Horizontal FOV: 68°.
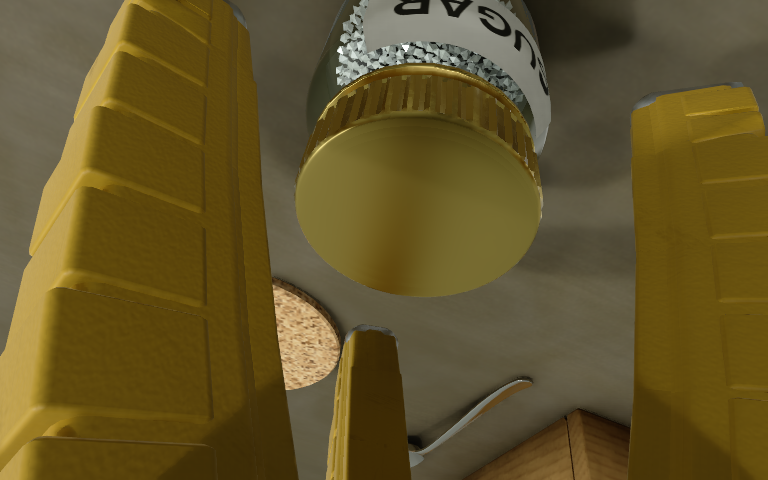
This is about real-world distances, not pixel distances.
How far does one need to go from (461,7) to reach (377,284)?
2.68 inches

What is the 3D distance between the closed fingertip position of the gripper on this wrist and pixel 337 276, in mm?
130

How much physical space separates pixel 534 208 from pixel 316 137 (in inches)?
1.91

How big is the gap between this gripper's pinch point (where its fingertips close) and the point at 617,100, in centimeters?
8.9

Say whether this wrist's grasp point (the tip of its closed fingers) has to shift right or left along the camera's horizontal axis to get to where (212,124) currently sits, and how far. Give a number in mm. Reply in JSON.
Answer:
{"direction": "left", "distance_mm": 31}

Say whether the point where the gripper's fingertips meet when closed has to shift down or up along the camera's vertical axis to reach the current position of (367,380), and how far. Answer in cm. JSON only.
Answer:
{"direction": "down", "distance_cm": 4.7}

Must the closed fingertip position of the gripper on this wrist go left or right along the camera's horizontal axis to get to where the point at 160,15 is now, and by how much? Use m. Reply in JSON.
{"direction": "left", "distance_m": 0.042}

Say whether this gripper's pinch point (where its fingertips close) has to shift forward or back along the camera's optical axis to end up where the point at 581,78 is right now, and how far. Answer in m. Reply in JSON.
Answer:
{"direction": "forward", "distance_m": 0.044}

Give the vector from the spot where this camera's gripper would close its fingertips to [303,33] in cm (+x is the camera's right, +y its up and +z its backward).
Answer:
(-3.2, 5.3, -4.4)

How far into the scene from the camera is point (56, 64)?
7.74 inches

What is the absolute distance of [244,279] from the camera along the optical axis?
0.068 metres

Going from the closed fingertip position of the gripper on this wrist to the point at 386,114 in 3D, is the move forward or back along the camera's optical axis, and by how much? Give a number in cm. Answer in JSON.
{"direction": "back", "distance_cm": 2.7}

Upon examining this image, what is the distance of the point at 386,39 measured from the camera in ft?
0.418

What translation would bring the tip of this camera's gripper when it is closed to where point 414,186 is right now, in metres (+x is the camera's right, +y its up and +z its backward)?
(-0.001, -0.001, 0.016)

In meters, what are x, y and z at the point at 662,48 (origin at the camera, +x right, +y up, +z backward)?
(0.083, 0.057, -0.170)

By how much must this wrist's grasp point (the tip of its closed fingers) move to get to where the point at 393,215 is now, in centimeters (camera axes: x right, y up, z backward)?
(-0.5, -0.7, 1.0)

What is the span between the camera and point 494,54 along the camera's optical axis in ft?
0.418

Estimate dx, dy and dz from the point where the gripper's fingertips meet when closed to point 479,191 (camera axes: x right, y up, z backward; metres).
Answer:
(0.013, -0.002, 0.017)

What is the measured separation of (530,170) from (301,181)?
4.7 cm

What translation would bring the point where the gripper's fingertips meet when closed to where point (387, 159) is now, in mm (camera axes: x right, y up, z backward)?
(-6, 4, 20)
